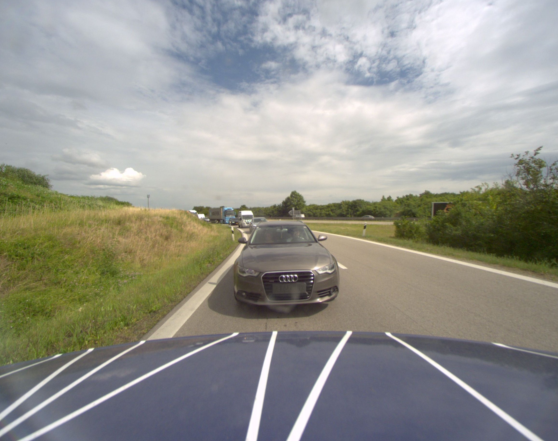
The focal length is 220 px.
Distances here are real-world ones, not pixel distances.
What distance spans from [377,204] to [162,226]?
6741cm

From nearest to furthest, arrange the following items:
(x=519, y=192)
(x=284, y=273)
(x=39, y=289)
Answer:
(x=284, y=273) < (x=39, y=289) < (x=519, y=192)

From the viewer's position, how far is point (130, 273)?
7.50 meters

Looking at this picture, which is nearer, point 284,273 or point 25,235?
point 284,273

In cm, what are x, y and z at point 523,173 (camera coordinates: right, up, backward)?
(1131, 217, -1042)

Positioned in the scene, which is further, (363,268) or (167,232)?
(167,232)

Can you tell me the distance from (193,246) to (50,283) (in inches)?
364

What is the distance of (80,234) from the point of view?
817cm

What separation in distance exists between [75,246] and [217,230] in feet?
71.1

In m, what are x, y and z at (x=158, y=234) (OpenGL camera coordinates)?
(-7.59, -0.87, -13.67)

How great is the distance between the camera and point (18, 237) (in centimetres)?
673

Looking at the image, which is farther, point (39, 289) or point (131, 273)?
point (131, 273)

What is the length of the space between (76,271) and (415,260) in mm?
11066

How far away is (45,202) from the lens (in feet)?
45.8

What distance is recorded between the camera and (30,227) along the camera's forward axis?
7.82 m

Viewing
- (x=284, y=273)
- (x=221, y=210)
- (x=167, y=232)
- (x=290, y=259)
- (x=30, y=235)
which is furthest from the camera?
(x=221, y=210)

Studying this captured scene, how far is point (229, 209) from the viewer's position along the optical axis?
5162cm

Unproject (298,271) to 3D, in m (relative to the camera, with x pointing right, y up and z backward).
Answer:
(0.31, -0.81, -3.53)

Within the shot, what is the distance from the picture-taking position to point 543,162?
9.87 m

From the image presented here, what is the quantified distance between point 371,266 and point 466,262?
3.16 metres

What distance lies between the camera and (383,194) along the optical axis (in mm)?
75057

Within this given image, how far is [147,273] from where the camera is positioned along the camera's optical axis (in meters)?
8.23

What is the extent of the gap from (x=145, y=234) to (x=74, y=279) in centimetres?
701
